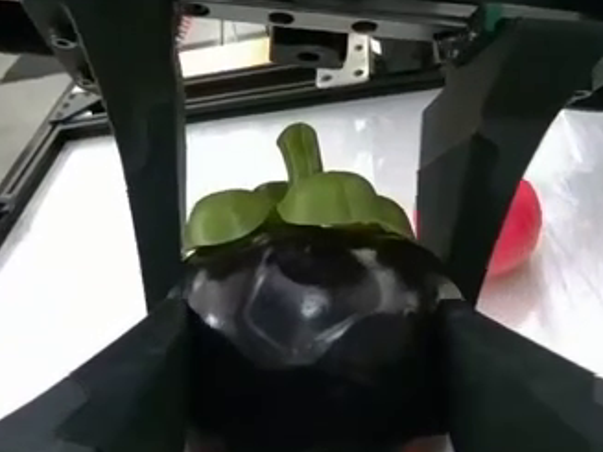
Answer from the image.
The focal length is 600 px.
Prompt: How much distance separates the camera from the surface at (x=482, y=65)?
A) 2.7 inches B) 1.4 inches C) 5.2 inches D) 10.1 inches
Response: C

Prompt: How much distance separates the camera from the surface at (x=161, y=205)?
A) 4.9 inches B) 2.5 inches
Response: A

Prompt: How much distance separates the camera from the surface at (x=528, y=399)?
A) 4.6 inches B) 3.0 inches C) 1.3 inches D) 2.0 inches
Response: B

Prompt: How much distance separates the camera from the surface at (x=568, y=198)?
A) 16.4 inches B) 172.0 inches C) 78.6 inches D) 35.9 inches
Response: A

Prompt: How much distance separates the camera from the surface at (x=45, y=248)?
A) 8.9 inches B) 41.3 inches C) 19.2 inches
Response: C

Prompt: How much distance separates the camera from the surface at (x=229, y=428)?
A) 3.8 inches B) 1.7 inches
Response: A

